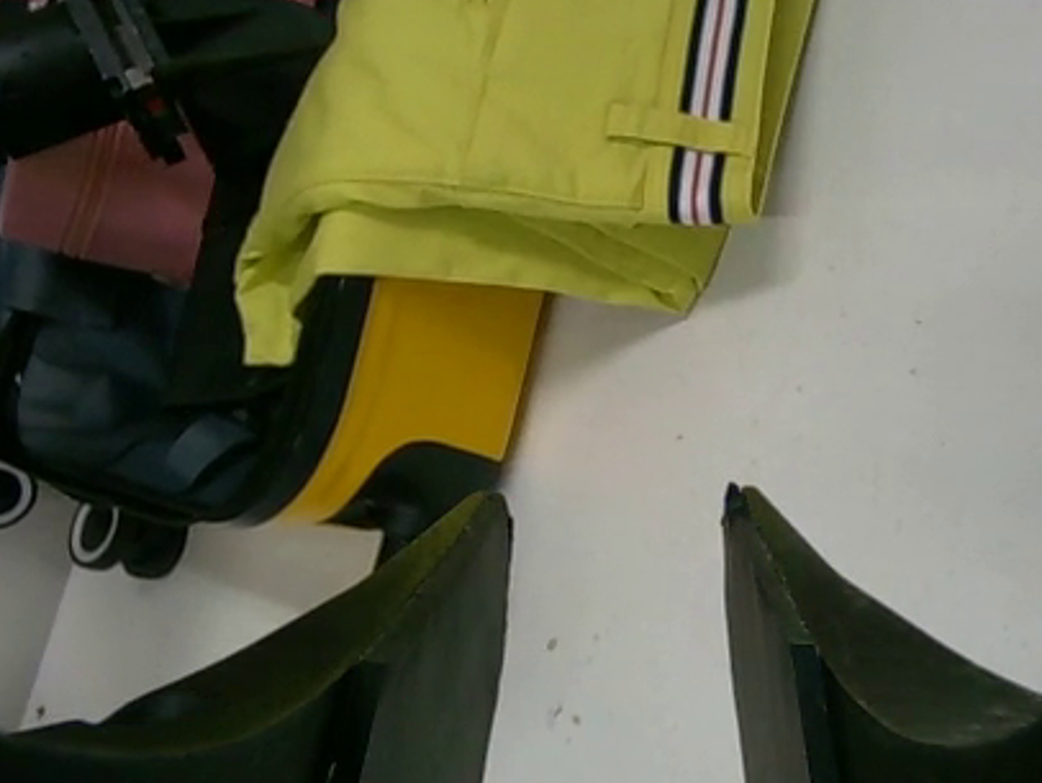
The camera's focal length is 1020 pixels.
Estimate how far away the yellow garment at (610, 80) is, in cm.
38.6
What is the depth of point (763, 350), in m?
0.382
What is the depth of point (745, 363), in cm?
38.7
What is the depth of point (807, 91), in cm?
40.5
